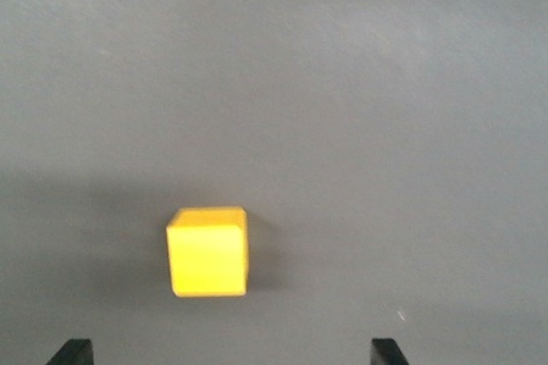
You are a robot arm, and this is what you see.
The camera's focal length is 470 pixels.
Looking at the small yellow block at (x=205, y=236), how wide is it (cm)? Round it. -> 5 cm
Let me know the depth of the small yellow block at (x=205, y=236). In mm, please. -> 320 mm
